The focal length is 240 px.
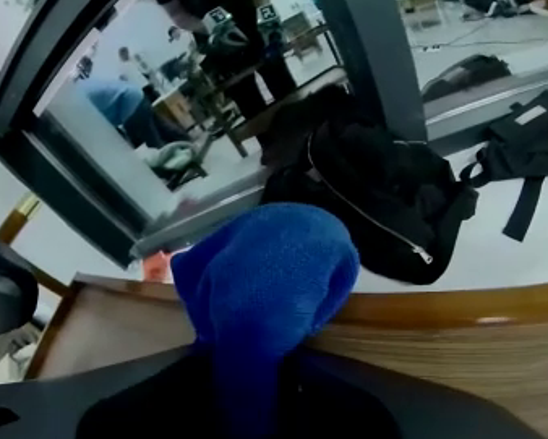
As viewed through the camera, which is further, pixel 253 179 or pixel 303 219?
pixel 253 179

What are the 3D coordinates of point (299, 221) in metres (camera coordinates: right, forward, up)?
(0.011, 0.105, -0.001)

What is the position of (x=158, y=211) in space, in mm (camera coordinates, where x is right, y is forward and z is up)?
(-505, 995, 38)

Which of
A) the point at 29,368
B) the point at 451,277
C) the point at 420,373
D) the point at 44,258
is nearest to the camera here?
the point at 420,373

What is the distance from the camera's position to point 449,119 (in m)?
0.50

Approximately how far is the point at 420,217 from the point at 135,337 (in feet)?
1.41

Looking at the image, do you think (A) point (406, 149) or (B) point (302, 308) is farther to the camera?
(A) point (406, 149)

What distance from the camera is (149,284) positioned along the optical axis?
17.1 centimetres

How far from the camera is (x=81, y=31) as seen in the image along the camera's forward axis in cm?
35.8

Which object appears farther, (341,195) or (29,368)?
(341,195)

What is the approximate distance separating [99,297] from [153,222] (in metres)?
0.79

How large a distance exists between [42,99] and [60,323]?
2.233 feet

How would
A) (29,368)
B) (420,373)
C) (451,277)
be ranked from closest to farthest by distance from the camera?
(420,373), (29,368), (451,277)

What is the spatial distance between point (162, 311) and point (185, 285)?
69 mm

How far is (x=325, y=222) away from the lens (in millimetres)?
107

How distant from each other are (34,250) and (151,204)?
0.52 metres

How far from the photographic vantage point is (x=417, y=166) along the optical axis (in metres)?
0.42

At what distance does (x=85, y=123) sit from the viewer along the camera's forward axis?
0.74 meters

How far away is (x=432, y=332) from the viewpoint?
82mm

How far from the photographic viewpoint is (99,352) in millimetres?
168

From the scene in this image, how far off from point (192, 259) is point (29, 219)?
314 millimetres

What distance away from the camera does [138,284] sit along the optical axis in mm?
179

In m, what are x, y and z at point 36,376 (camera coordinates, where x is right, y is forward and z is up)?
(-0.297, 0.192, -0.203)
